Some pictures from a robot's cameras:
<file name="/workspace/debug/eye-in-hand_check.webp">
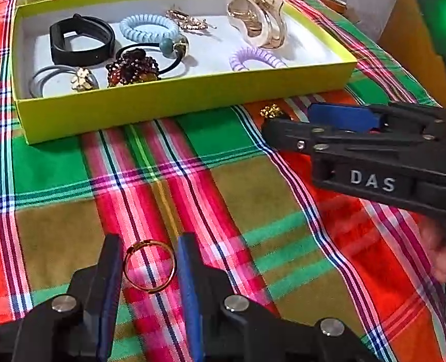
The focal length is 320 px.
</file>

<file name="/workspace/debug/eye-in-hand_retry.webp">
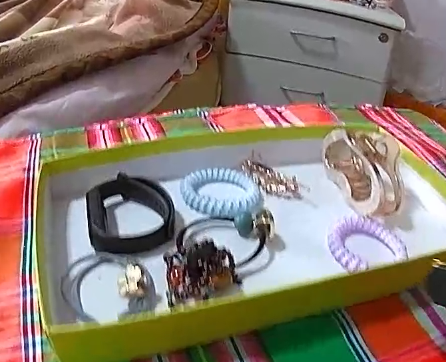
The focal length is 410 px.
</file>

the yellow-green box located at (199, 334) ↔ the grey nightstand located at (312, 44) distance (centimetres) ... 84.8
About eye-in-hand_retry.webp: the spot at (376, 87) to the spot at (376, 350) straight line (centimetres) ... 83.3
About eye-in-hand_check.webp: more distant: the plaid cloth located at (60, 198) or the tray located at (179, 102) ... tray
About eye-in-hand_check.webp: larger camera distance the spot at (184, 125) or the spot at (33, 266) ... spot at (184, 125)
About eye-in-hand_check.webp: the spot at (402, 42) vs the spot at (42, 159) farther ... spot at (402, 42)
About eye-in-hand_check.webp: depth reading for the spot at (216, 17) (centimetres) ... 31.2
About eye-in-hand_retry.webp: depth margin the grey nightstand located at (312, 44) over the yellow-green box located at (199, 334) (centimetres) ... 72.1
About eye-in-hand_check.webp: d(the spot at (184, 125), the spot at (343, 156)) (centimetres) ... 11.0
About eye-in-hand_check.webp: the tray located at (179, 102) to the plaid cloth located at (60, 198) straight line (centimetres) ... 9.4
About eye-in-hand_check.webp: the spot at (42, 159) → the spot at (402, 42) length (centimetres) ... 146.7
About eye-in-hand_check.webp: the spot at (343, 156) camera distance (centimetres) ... 13.1
